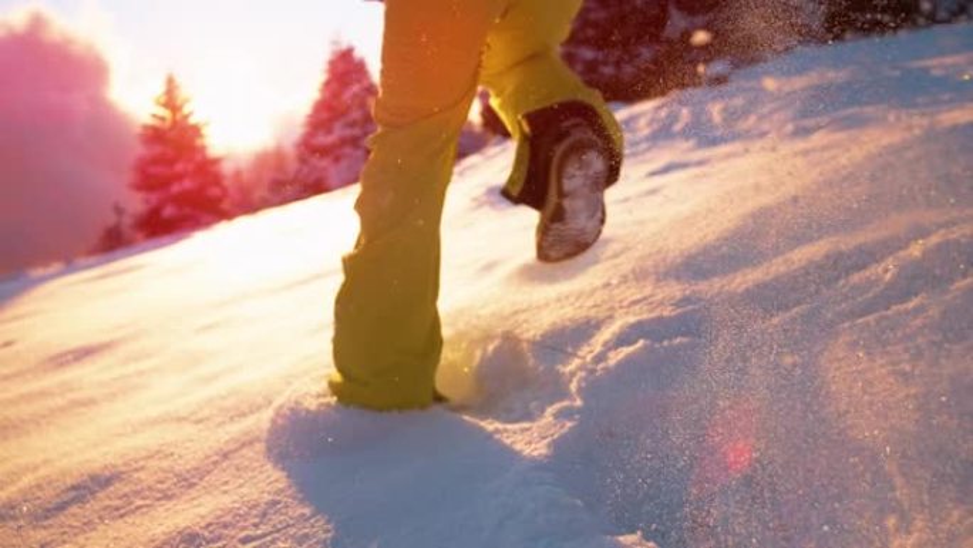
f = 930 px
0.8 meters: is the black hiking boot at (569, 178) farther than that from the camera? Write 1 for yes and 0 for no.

1

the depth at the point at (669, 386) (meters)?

The camera is 1.562 meters from the point at (669, 386).

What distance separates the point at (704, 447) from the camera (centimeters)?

Estimated at 152.0 centimeters.

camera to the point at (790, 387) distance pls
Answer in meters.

Roughly 1.538 meters.

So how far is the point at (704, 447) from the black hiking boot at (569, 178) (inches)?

Straight line: 20.4 inches.

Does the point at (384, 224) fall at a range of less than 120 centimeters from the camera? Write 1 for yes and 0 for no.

0

